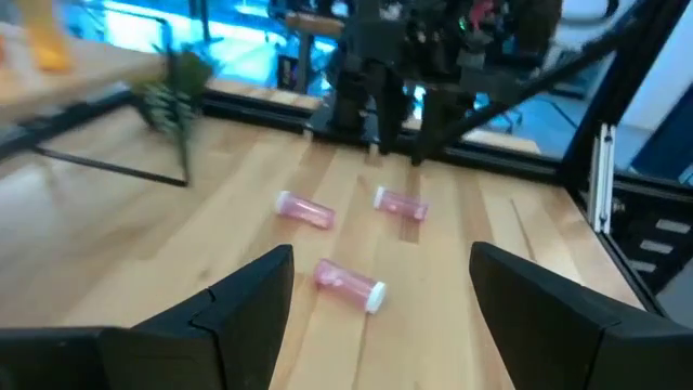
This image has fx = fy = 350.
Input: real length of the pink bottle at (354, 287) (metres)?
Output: Somewhere around 0.07 metres.
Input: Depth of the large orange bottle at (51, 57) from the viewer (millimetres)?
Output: Estimated at 257 millimetres.
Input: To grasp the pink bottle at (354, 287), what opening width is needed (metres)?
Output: About 0.02 metres across.
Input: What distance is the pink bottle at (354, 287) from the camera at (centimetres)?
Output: About 30 centimetres.
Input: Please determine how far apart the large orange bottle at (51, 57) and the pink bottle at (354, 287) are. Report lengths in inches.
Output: Roughly 11 inches.
